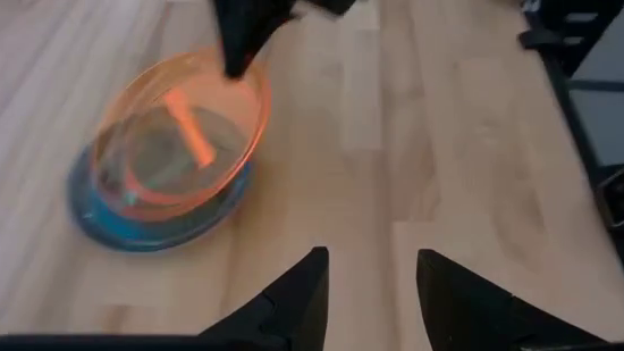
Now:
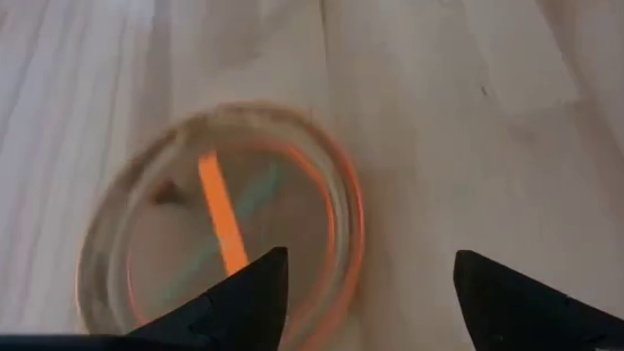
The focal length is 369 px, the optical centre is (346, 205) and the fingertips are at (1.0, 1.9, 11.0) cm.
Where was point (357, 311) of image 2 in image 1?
[233, 229]
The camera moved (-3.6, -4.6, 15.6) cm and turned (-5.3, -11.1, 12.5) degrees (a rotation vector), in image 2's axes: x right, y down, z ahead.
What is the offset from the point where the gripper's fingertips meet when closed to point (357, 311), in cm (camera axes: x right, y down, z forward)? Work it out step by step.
Match in image 1: (233, 229)
Lens distortion: small
Corrected for the turn = (233, 229) rotated by (5.3, 11.1, -12.5) degrees = (311, 210)
Parallax in y = 210 - 311 = -101 px
Pixels from centre = 210 - 205 = 5 px
Depth = (focal length · move down - pixels from centre · move ahead) / parallax = (369 · (-4.6) - 5 · 15.6) / (-101) = (-1697.4 - 78) / (-101) = -1775.4 / (-101) = 17.6 cm
Right of the camera = (x - centre x) · depth / focal length = (357 - 346) · 17.6 / 369 = 0.5 cm
Down from the camera = (y - centre y) · depth / focal length = (311 - 205) · 17.6 / 369 = 5.1 cm
From the fingertips = (right, down, depth) - fingertips = (0.5, 5.1, 17.6) - (1.0, 1.9, 11.0) = (-0.5, 3.2, 6.6) cm
Between the fingers? no
